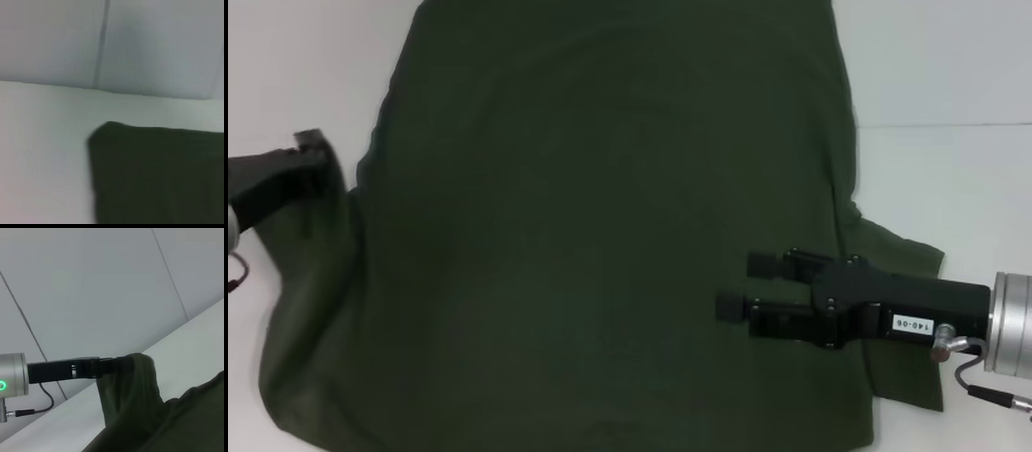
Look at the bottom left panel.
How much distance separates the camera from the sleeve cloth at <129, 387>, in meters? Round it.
0.55
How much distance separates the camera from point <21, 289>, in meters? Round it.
0.82
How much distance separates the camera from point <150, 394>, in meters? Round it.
0.56
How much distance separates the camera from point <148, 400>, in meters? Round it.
0.56
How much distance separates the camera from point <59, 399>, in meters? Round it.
0.88
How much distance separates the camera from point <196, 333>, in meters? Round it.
0.90
